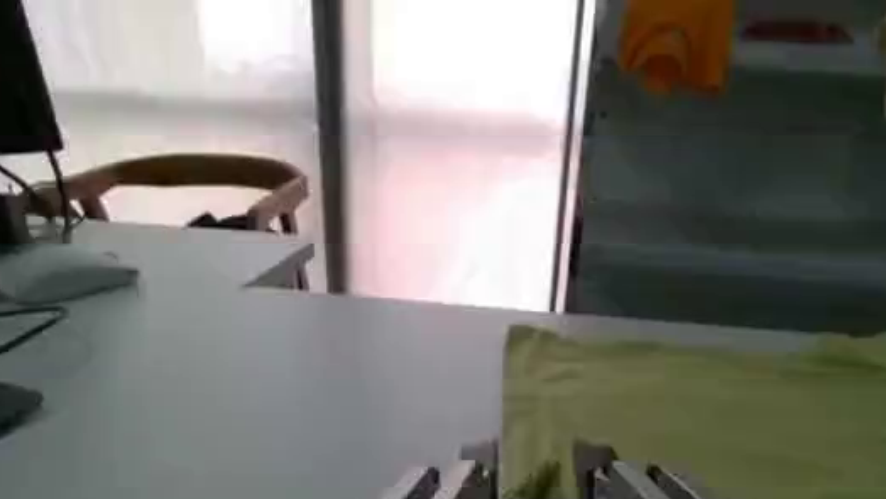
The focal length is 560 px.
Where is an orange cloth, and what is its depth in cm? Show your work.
Location: (677, 31)
Endpoints: (621, 46), (729, 46)
Span in the image = 729 - 621 = 108 px
True span ≈ 17.9 cm
Depth = focal length × true span / span in the image = 560 × 17.9 / 108 = 92.8 cm
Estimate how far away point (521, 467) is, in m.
0.321
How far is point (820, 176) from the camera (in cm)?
134.6
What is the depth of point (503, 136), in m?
1.578
